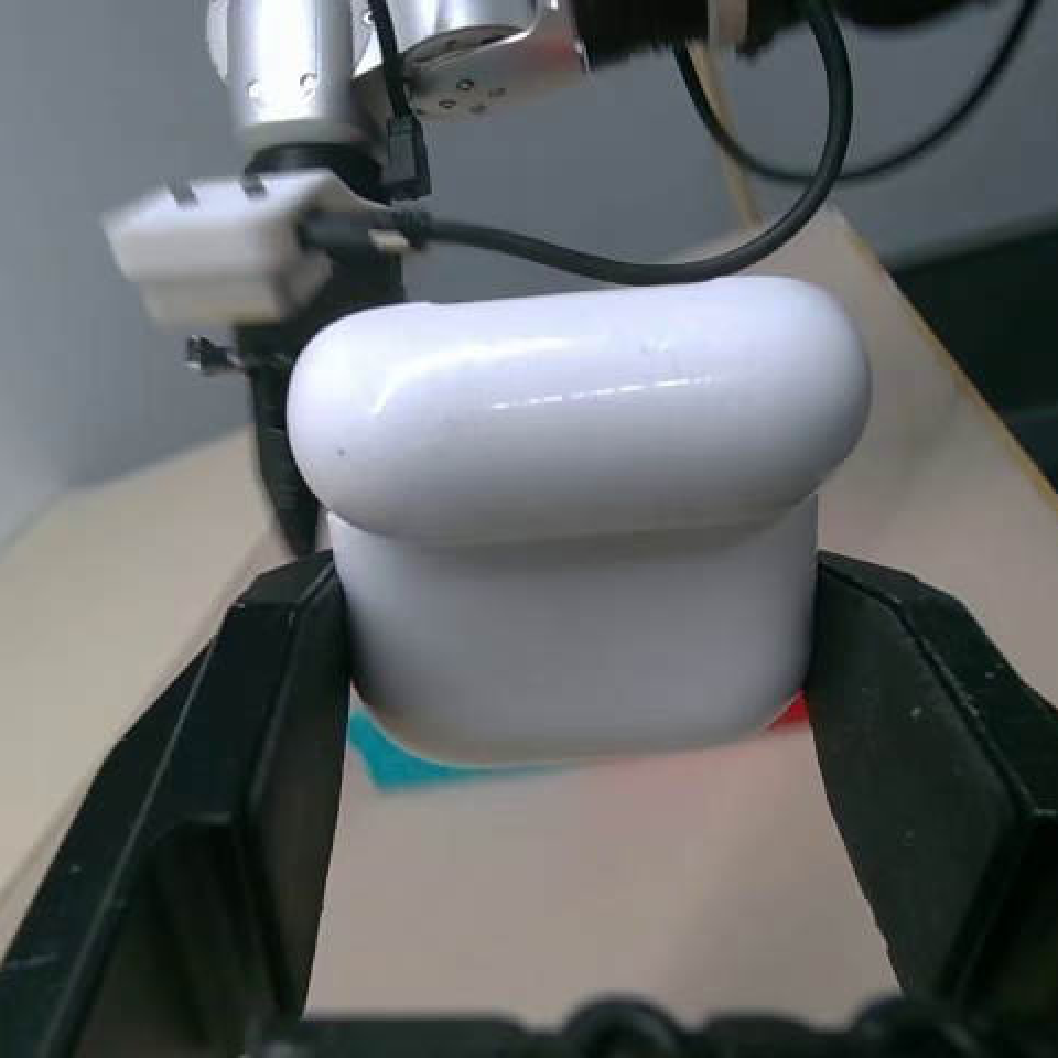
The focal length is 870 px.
<question>Can I get the width of the case? Measure in millimeters. Leave out the unit.</question>
<answer>48</answer>
<question>Let me know the depth of the case. Measure in millimeters. Leave out the unit.</question>
<answer>75</answer>
